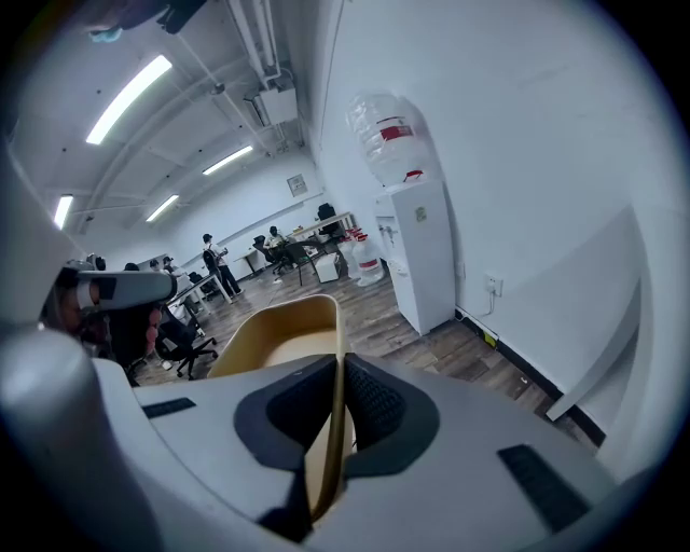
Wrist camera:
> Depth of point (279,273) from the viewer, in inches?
Point (279,273) sits about 152.1 in away.
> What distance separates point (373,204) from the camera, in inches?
33.4 in from the camera.
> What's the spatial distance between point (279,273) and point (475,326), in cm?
Just about 389.1 cm.
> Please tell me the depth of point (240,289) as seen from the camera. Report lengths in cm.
It's roughly 370.8 cm from the lens.
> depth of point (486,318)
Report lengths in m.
Looks like 0.660 m.
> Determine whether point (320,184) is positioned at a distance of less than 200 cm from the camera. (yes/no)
no
